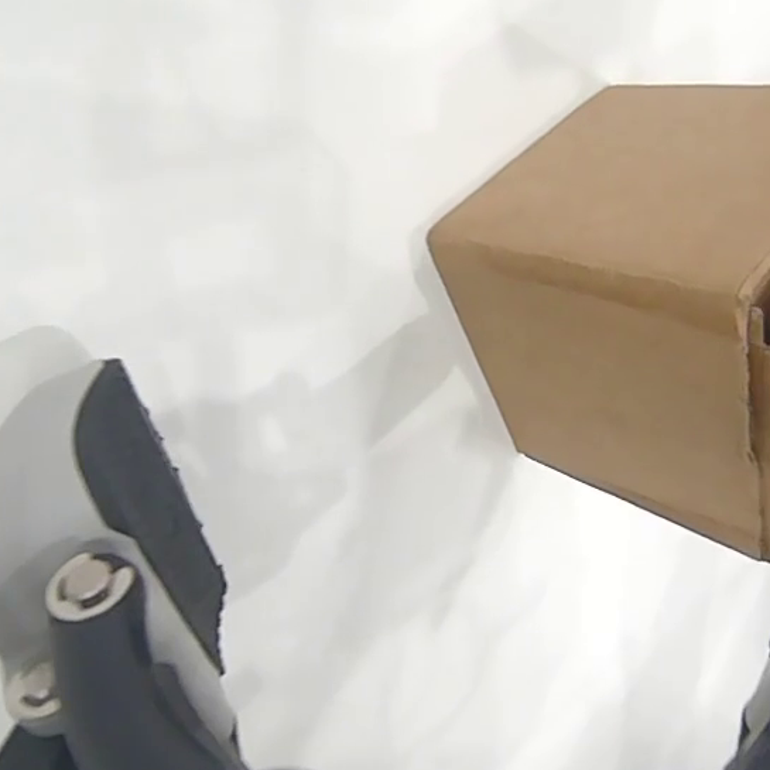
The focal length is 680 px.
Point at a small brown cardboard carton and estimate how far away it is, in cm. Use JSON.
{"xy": [646, 303], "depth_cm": 11.8}
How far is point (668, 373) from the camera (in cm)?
12.7
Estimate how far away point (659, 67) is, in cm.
20.6
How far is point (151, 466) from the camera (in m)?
0.098
